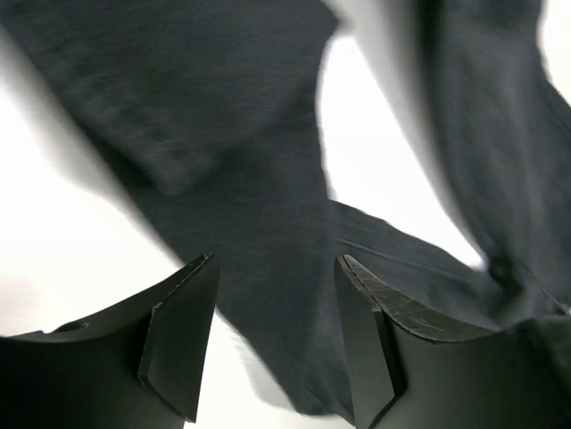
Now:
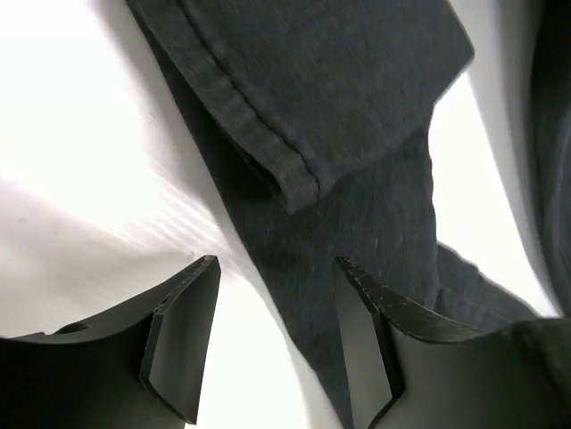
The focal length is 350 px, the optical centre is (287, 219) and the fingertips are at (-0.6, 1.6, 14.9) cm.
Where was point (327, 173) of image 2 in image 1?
[202, 154]
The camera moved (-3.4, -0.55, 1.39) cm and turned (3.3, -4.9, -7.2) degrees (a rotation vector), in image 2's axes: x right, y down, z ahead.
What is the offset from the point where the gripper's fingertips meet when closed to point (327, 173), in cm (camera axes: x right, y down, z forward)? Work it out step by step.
Match in image 1: (202, 154)
Lens distortion: small
Corrected for the turn = (202, 154) rotated by (-3.3, 4.9, 7.2) degrees = (241, 167)
Disparity in x = 241 − 327 = -86 px
Pixels from centre = 241 − 287 = -46 px
Depth = (focal length × move right − pixels from centre × move ahead) / disparity = (350 × (-3.4) − (-46) × 1.39) / (-86) = (-1190 − (-63.94)) / (-86) = -1126.06 / (-86) = 13.1 cm
Right of the camera = (x − centre x) × depth / focal length = (327 − 287) × 13.1 / 350 = 1.5 cm
Down from the camera = (y − centre y) × depth / focal length = (173 − 219) × 13.1 / 350 = -1.7 cm
Offset = (right, down, depth) − fingertips = (1.5, -1.7, 13.1) − (-0.6, 1.6, 14.9) = (2.1, -3.3, -1.8) cm
Would the fingertips close on that exact spot? no
